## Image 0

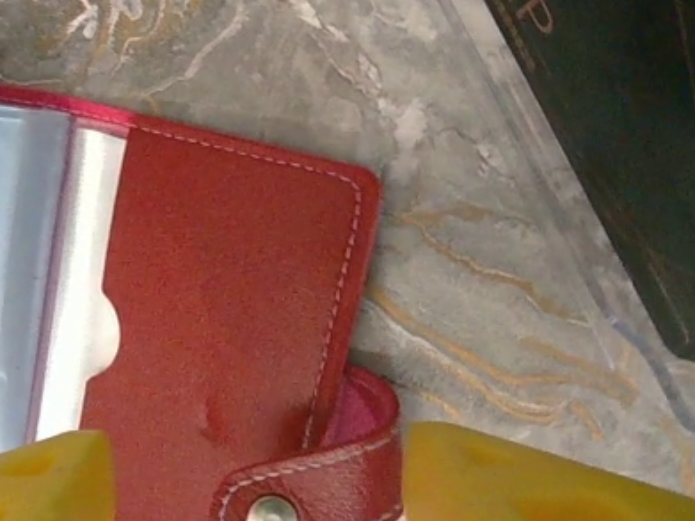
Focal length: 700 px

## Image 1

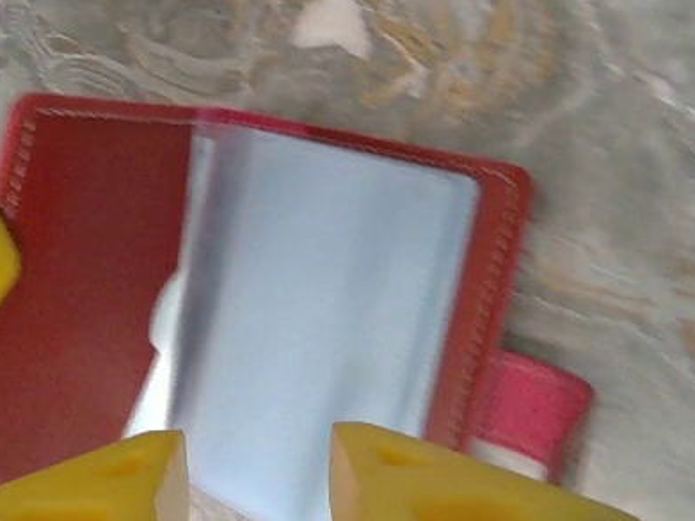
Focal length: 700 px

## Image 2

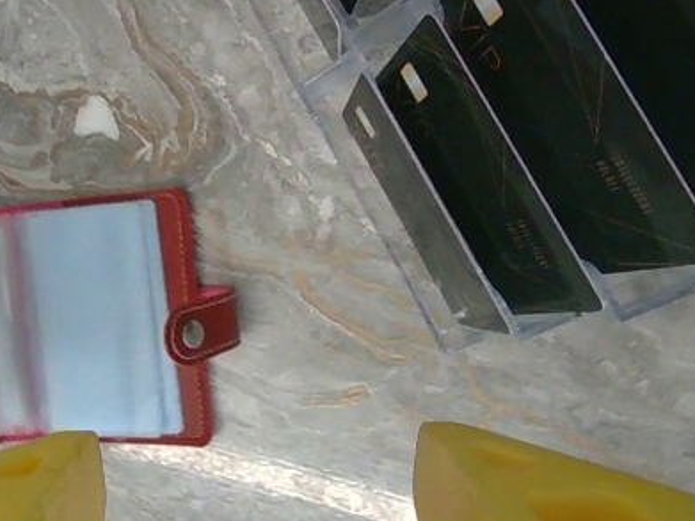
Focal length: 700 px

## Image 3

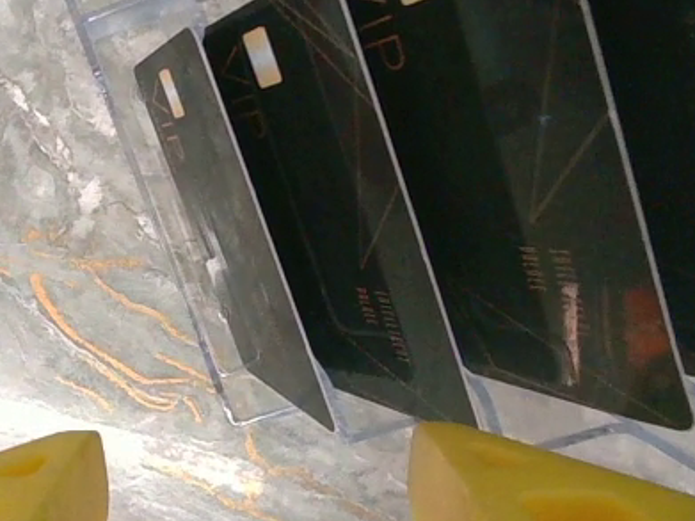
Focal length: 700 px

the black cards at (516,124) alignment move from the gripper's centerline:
38 mm right and 38 mm up.
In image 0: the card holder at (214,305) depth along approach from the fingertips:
56 mm.
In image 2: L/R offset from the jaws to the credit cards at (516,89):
67 mm right.
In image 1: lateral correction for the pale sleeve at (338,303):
Right.
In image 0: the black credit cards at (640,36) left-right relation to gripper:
Right.
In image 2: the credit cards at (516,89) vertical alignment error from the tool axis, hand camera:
21 mm up.
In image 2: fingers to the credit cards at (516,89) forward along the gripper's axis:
101 mm.
